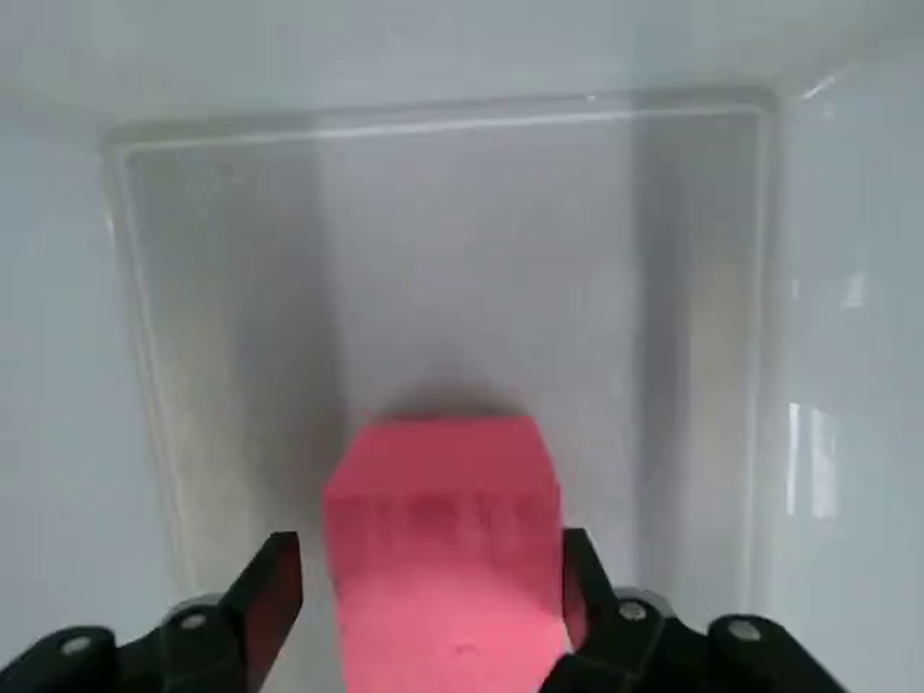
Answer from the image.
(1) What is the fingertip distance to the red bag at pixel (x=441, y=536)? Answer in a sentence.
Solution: Measured from the fingertips, the red bag at pixel (x=441, y=536) is 31 mm away.
